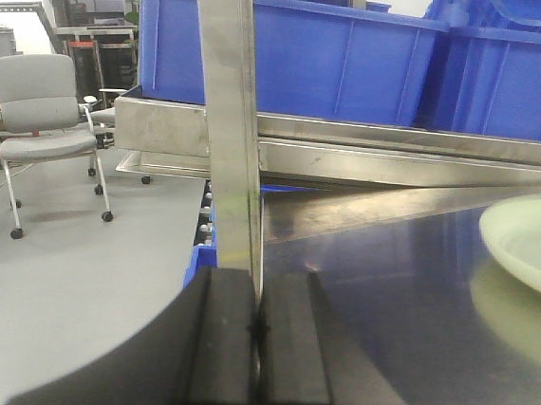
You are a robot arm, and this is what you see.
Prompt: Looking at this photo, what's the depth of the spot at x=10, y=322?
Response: 168.3cm

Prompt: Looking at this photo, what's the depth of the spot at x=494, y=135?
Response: 69.6cm

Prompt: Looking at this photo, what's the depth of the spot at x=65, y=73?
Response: 249.7cm

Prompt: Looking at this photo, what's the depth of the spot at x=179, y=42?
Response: 67.1cm

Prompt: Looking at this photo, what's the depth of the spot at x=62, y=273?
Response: 199.5cm

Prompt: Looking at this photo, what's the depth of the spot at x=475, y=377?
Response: 29.6cm

